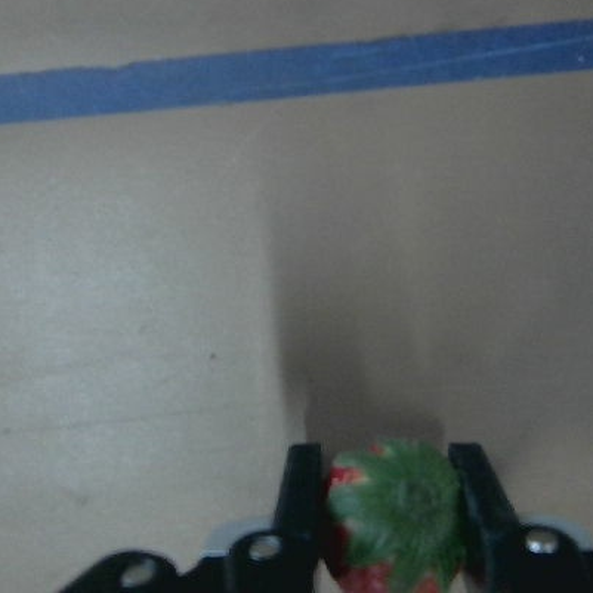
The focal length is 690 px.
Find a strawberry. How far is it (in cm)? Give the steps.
Location: (394, 496)
Edge pixels: (329, 516), (459, 516)
Size in pixels = 459 - 329 = 130 px
Real size ≈ 2.6 cm
Depth = focal length × real size / size in pixels = 690 × 2.6 / 130 = 13.8 cm
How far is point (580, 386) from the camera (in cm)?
15.6
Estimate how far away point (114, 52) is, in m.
0.140
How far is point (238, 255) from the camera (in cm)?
14.9
